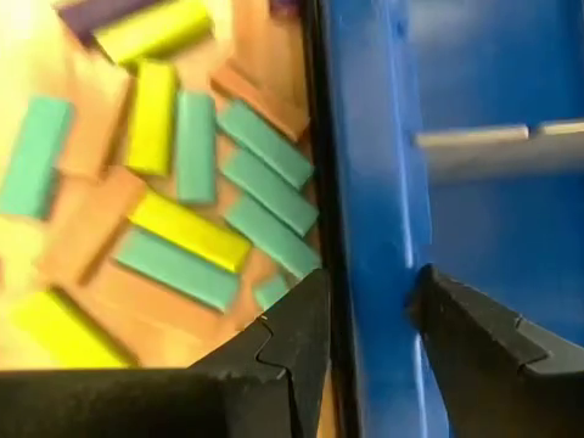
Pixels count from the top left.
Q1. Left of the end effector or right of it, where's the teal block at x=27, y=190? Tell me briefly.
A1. The teal block at x=27, y=190 lies to the gripper's left.

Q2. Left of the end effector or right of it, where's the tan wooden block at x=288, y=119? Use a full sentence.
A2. The tan wooden block at x=288, y=119 lies to the gripper's left.

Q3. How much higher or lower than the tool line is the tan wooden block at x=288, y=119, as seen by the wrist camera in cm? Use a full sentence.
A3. In the gripper's frame, the tan wooden block at x=288, y=119 sits relative to its pointing line, up or down, at 2.1 centimetres up.

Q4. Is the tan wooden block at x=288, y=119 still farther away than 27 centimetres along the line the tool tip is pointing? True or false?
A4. False

